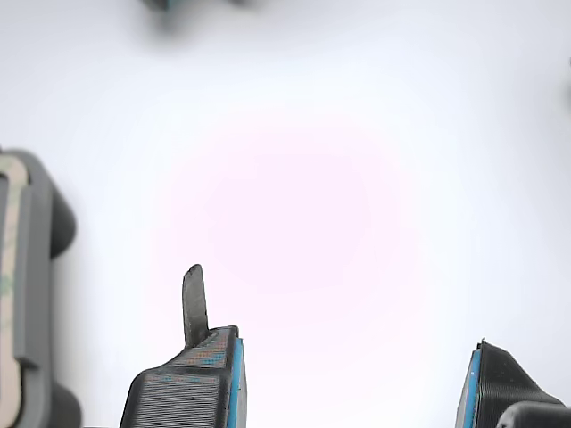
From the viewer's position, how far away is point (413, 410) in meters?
0.288
